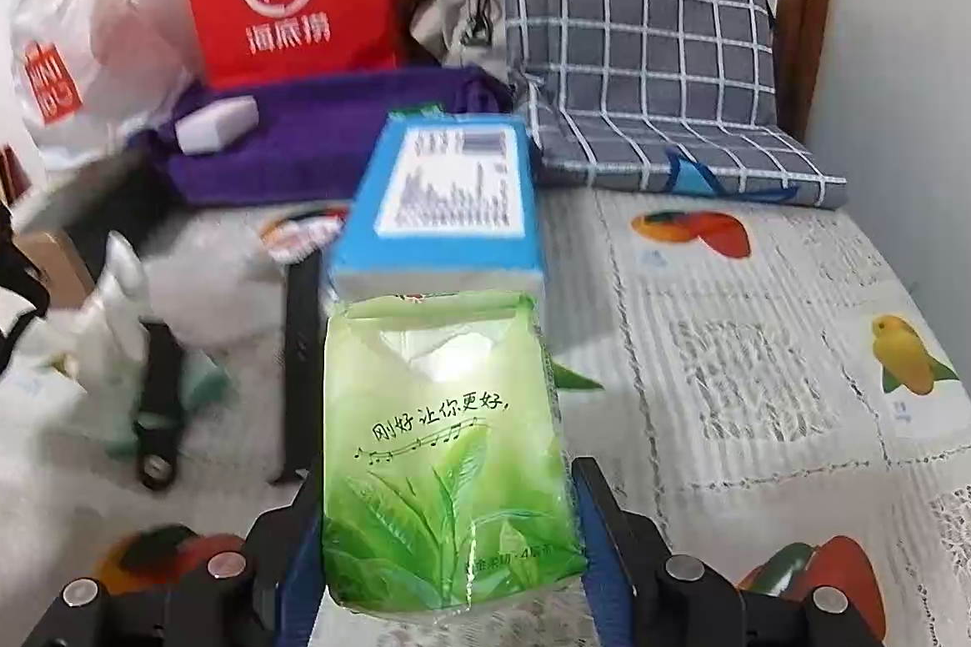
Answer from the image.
The purple cloth located at (327, 159) or the green tissue pack located at (447, 490), which one's closer?
The green tissue pack
open gripper how much for the green tissue pack located at (447, 490)?
Roughly 49 mm
Range to the blue box located at (443, 215)?
Roughly 224 mm
